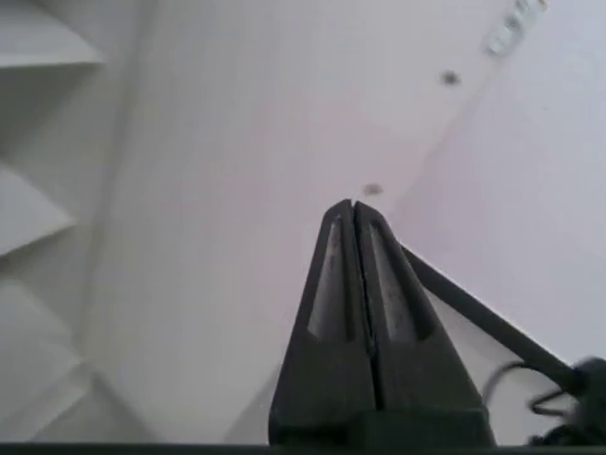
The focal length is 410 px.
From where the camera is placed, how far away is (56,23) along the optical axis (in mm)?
316

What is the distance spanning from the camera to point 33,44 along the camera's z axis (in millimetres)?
298

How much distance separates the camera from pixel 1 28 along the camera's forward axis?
27.7cm

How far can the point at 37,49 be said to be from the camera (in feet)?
0.988

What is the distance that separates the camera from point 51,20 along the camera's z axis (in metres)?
0.311
